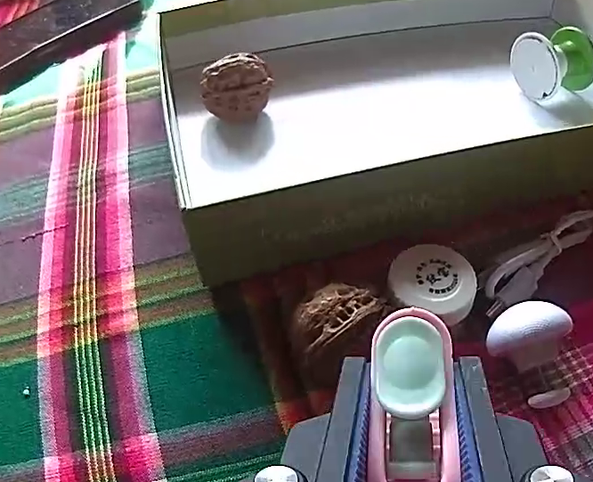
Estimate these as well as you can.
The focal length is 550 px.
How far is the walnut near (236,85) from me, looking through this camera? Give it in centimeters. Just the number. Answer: 22.5
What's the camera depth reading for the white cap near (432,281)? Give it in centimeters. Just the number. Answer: 15.8
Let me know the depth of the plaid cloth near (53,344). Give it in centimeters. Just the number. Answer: 17.4
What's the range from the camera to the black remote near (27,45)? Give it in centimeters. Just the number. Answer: 29.6
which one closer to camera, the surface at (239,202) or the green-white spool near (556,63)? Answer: surface at (239,202)
